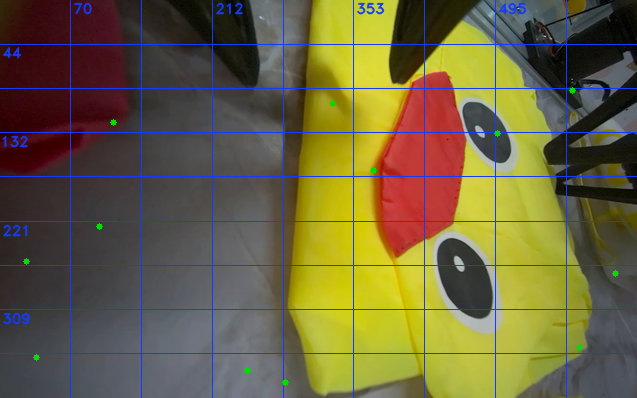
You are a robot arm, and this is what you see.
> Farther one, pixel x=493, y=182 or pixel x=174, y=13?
pixel x=493, y=182
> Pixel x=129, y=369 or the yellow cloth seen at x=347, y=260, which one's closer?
pixel x=129, y=369
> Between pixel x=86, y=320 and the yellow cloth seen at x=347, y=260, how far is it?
about 79 mm
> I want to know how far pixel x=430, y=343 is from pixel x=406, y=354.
about 14 mm
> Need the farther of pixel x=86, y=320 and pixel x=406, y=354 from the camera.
pixel x=406, y=354
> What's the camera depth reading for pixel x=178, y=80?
about 81 mm
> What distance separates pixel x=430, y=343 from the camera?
about 96 mm
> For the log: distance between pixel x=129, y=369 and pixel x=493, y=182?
about 196 mm
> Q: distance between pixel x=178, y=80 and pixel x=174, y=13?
about 27 mm
